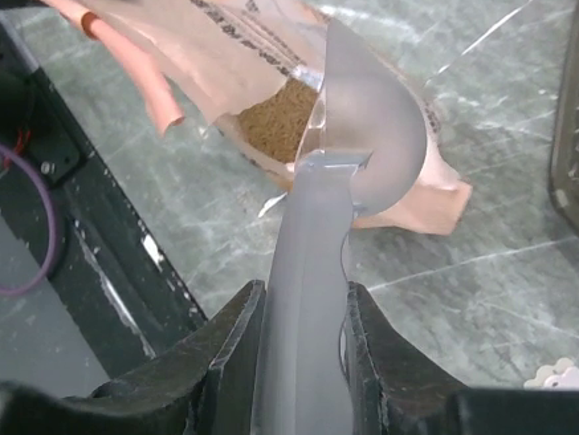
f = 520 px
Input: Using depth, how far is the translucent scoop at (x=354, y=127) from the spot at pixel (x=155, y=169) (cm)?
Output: 37.5
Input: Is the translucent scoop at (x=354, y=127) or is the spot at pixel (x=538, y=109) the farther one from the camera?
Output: spot at pixel (x=538, y=109)
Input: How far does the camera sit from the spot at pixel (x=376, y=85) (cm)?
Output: 18.9
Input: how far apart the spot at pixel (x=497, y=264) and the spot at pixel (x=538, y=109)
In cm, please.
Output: 13.5
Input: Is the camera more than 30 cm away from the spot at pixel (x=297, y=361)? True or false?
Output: False
